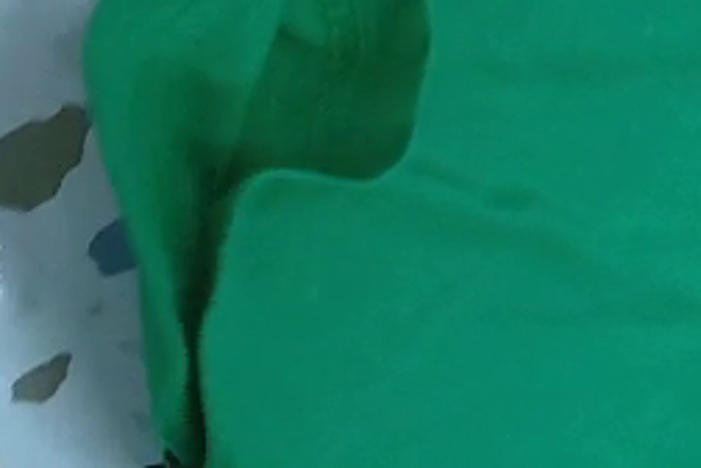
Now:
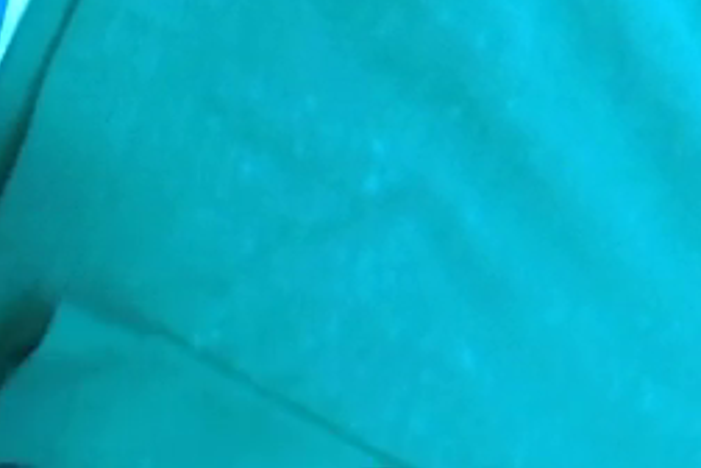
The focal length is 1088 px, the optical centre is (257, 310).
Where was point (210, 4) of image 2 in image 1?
out of view
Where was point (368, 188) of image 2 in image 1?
out of view
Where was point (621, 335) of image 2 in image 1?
out of view
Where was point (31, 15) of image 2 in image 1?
out of view
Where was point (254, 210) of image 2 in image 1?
out of view
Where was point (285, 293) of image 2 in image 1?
out of view
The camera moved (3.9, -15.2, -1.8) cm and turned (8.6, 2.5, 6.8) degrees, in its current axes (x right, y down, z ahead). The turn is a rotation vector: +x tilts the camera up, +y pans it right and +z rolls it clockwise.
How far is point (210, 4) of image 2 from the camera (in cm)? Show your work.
In image 1: out of view, so can't triangulate
Depth by eye: about 20.3 cm
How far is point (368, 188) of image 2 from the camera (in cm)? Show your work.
In image 1: out of view, so can't triangulate
Depth by eye: about 22.6 cm
